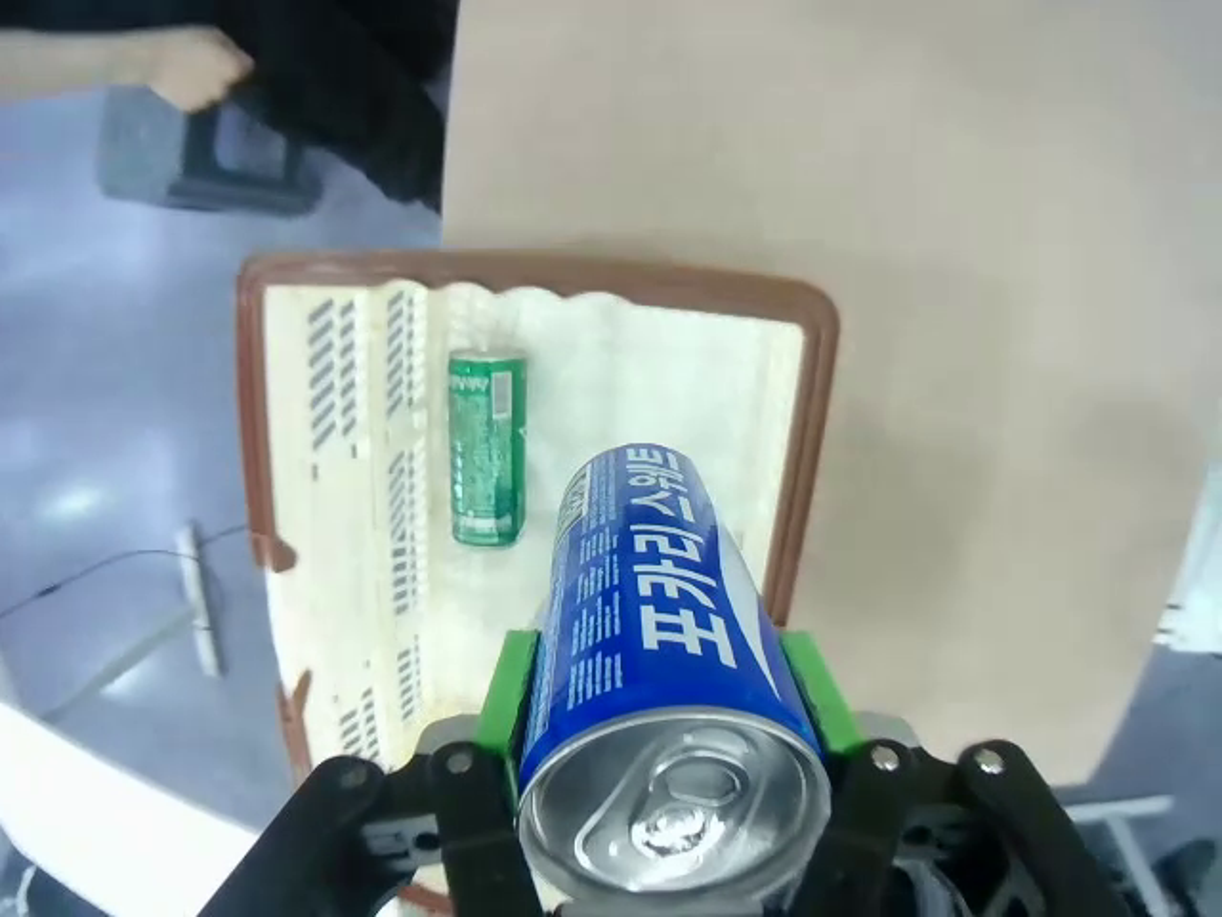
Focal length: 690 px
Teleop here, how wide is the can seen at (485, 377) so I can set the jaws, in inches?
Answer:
around 1.8 inches
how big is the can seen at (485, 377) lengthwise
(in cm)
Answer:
around 12.6 centimeters
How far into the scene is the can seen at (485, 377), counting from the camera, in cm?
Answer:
around 41.9 centimeters
